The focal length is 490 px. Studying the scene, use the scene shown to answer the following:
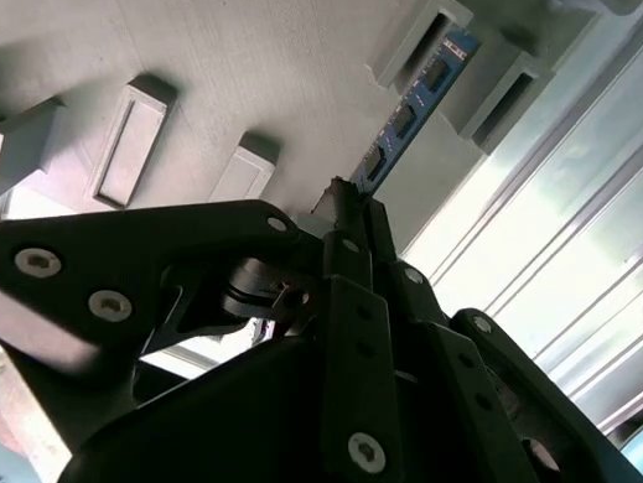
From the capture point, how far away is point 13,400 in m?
0.073

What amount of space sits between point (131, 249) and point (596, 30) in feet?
0.618

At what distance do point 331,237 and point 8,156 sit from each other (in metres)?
0.132

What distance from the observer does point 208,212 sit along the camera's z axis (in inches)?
4.28

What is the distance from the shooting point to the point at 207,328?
0.108 metres

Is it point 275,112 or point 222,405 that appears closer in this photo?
point 222,405

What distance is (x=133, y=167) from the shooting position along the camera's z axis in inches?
8.01

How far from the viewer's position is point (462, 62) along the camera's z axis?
14.5 cm

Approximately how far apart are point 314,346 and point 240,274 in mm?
29

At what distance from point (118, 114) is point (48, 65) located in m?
0.035

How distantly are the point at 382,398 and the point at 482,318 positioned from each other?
0.194 feet

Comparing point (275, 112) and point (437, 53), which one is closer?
point (437, 53)

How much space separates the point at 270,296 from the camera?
11.4 centimetres

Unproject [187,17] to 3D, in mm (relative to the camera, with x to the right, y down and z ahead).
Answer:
(-49, -83, 181)

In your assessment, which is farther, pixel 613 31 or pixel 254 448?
pixel 613 31

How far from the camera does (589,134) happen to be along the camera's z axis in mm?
207

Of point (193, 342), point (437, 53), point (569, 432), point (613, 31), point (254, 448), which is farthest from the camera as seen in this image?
point (193, 342)

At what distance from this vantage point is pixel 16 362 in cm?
7.2

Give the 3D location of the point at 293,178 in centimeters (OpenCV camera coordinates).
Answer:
(-1.2, -2.7, 21.4)

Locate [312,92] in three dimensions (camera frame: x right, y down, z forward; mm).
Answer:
(-4, -59, 195)

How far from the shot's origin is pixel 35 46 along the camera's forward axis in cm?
18.7

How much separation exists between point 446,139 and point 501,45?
0.132 feet

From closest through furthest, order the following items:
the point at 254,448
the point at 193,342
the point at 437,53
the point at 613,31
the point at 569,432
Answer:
the point at 254,448 < the point at 569,432 < the point at 437,53 < the point at 613,31 < the point at 193,342
